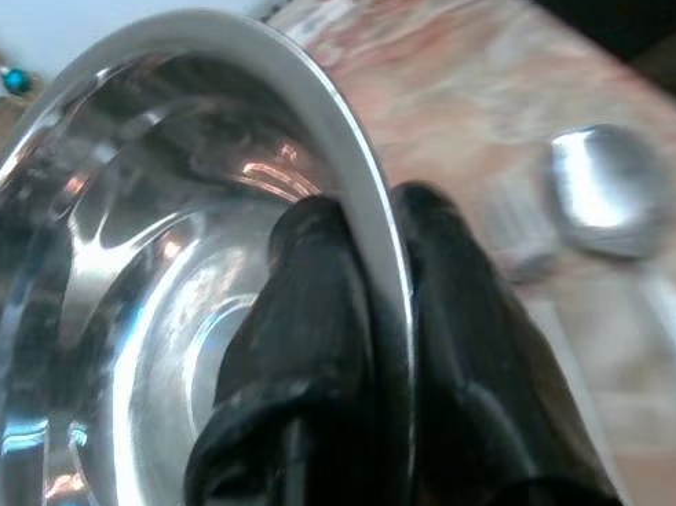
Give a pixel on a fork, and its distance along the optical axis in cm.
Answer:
518,233, 23.4 centimeters
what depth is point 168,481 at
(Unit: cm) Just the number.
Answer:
14.7
